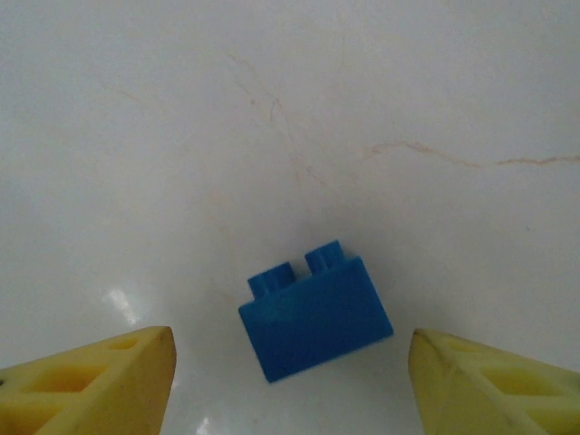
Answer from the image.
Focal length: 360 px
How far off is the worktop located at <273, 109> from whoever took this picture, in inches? approx. 4.6 inches
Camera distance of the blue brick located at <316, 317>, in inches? approx. 3.2 inches
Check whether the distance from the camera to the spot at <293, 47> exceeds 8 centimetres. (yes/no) yes
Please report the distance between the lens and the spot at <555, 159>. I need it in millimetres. approx. 105 millimetres
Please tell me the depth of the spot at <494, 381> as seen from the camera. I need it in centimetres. approx. 7.2 centimetres
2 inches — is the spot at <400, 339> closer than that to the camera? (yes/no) no
